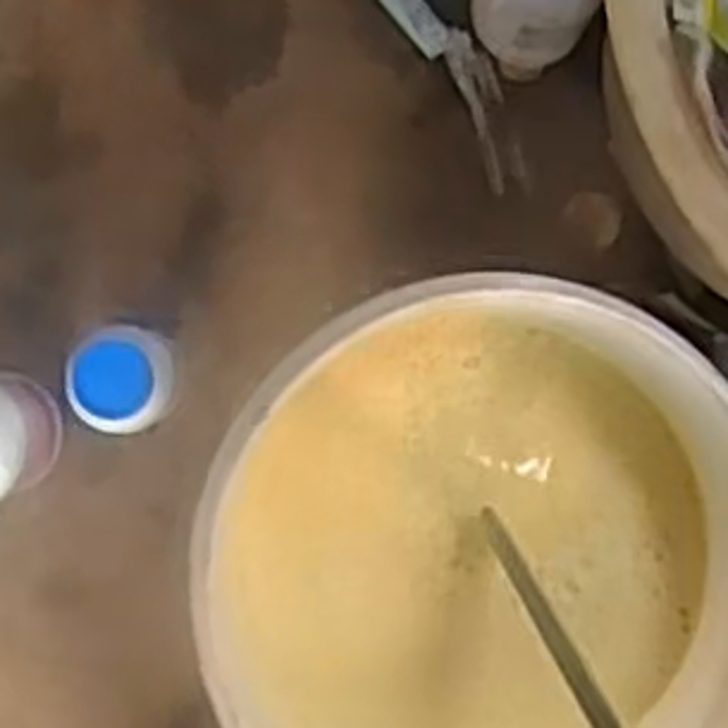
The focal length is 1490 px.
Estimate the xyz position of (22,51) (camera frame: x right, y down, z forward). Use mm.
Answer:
(-252, -231, 1097)

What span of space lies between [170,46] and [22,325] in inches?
9.10

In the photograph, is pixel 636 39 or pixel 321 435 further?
pixel 321 435

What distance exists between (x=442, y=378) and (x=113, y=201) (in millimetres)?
343

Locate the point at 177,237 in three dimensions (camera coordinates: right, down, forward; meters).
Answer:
(-0.136, -0.093, 1.095)

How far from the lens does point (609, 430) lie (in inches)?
35.18

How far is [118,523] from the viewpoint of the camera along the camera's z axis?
3.570ft

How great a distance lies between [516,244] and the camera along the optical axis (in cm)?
111.8

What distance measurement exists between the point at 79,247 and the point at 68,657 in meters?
0.294

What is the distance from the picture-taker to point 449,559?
2.899 ft

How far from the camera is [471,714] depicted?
2.930 feet

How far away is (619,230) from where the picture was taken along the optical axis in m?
1.117

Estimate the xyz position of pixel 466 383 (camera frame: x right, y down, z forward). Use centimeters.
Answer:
(6.0, 1.1, 87.5)

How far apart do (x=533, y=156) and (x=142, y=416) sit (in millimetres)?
370

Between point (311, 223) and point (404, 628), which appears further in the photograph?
point (311, 223)

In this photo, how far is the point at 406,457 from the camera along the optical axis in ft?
2.874

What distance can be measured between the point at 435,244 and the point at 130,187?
0.230m

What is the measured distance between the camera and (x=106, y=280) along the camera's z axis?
3.586ft

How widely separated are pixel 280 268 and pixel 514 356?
28.3 cm

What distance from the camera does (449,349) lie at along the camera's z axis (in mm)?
873

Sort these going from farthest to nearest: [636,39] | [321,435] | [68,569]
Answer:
1. [68,569]
2. [321,435]
3. [636,39]

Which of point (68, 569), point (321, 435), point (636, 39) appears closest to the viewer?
point (636, 39)
